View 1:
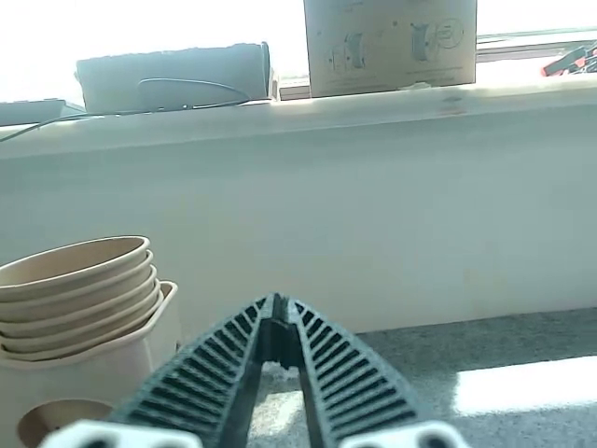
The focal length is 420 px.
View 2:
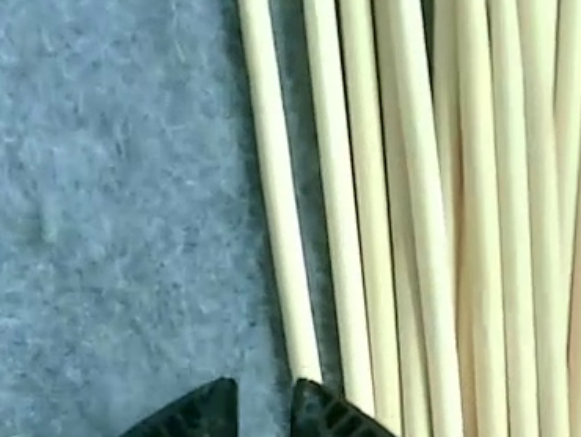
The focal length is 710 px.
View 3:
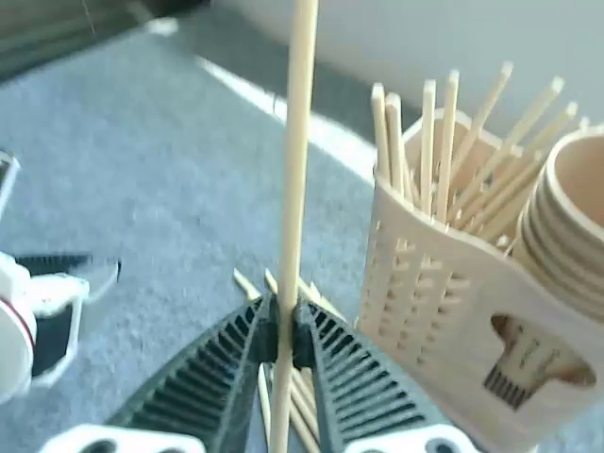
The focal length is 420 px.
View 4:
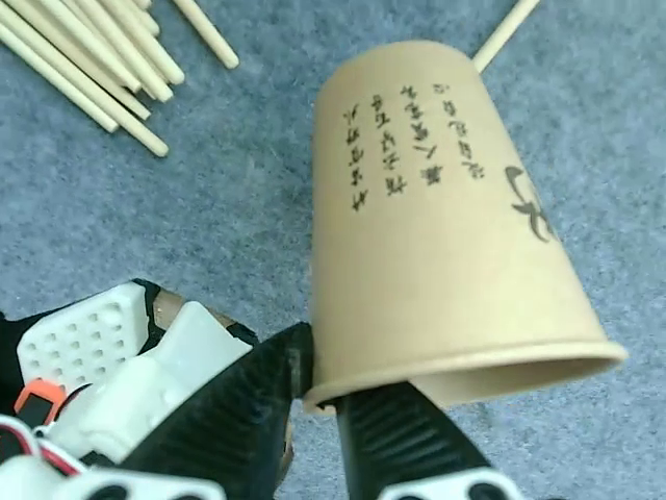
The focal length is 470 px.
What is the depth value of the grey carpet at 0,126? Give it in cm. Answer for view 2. 13.4
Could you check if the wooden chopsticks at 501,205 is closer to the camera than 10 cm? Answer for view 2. nope
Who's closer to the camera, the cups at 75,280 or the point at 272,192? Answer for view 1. cups at 75,280
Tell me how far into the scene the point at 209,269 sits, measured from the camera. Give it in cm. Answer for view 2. 13.8
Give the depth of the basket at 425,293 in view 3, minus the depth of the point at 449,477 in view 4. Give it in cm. 16.0
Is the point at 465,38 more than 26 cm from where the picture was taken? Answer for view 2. nope
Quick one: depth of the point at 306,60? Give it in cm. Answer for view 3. 10.2
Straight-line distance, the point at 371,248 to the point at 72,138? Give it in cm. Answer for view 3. 40.5
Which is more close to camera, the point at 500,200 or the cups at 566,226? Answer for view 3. cups at 566,226
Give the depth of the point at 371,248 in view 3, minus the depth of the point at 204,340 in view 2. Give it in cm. 11.3
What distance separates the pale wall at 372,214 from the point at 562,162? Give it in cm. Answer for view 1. 22.1
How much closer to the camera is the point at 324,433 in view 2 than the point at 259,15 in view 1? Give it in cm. 62.2
